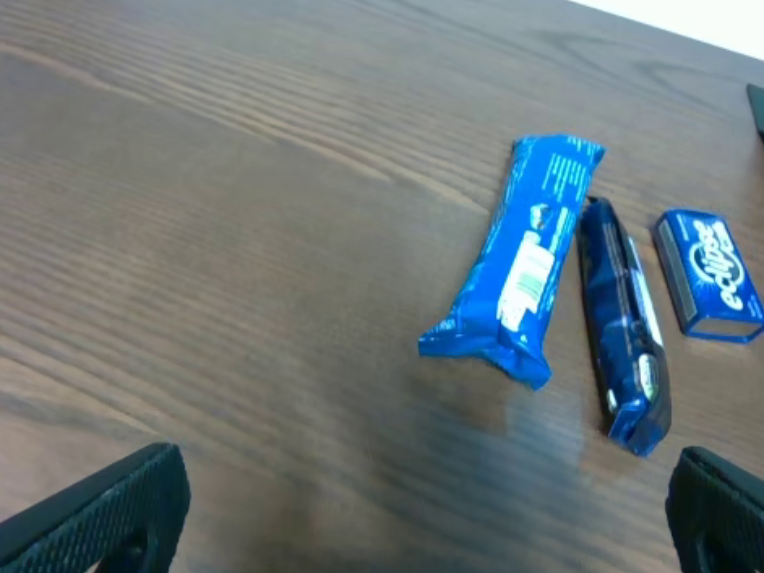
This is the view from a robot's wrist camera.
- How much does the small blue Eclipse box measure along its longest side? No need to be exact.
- 8 cm
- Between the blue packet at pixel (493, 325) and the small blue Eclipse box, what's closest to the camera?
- the blue packet
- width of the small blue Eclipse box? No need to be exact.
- 4 cm
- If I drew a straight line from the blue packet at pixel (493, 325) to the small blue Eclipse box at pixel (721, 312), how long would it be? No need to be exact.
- 13 cm
